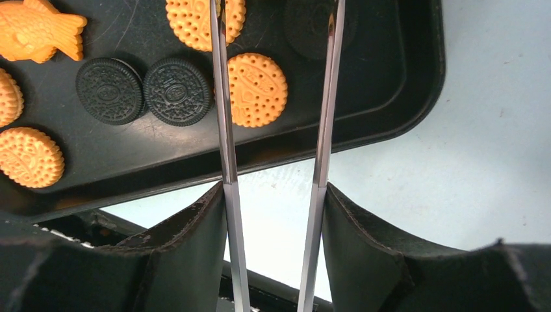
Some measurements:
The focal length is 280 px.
To pass between the dark cookie at (x=177, y=87) and the round orange cookie at (x=31, y=159) without going around either, which side of the dark cookie at (x=177, y=87) should the fingers skim past, right or left?
Left
If you crop this photo from the top edge downward, is the round orange cookie at (x=31, y=159) the last of the two to be cut away, compared with the dark cookie at (x=177, y=87)?
Yes
If columns are counted from the image's right edge, is the dark cookie at (x=177, y=87)'s column number minus the round orange cookie at (x=31, y=159)'s positive or negative?
Negative
